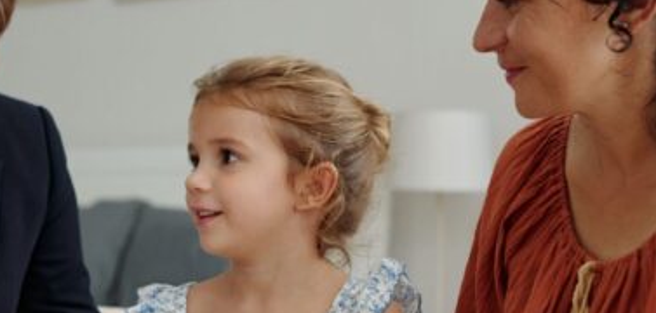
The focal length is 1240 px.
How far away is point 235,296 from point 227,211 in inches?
4.9

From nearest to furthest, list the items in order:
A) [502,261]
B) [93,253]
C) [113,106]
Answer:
1. [502,261]
2. [93,253]
3. [113,106]

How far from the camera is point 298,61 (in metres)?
1.64

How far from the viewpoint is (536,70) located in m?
1.25

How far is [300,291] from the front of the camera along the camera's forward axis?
159cm

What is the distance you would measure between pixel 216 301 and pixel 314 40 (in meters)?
3.02

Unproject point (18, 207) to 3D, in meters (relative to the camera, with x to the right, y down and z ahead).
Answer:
(-0.42, 0.07, 1.68)

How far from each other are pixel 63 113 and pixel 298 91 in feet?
12.3

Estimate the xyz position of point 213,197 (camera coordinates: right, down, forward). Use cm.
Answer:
(-15, 5, 157)

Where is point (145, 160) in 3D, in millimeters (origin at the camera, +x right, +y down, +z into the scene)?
(-703, 17, 4727)

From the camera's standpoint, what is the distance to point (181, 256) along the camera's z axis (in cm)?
381

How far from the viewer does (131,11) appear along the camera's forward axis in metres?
5.01

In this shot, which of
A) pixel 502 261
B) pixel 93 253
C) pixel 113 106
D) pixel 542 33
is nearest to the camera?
pixel 542 33

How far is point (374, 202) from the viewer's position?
6.08 ft

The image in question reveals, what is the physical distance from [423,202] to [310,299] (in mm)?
2795

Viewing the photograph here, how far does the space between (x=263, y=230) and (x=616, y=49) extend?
555mm

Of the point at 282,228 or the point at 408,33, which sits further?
the point at 408,33

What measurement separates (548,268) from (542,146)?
0.20 meters

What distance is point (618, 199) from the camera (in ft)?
4.33

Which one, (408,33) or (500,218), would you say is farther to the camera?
(408,33)

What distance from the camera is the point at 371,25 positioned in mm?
4464

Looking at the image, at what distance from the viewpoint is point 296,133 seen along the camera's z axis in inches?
63.1

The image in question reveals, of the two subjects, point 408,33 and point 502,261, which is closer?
point 502,261
